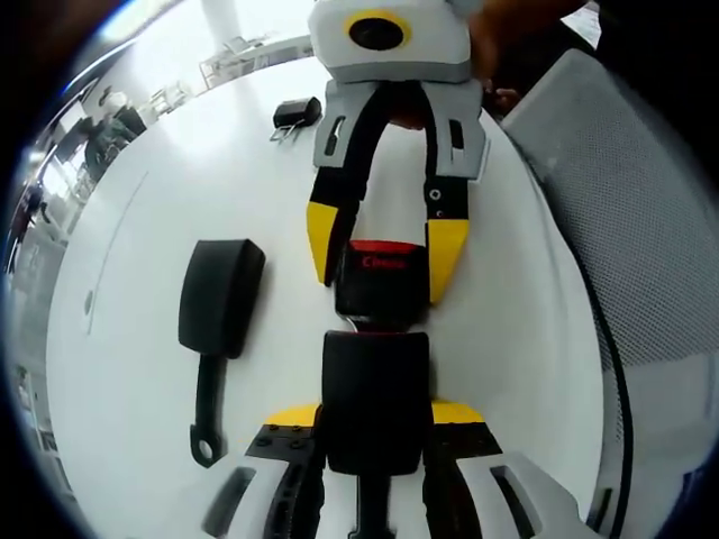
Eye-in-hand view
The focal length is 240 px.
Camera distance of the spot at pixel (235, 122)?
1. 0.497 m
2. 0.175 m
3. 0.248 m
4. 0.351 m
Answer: 3.
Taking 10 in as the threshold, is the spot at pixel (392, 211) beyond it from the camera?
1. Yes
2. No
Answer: 2.
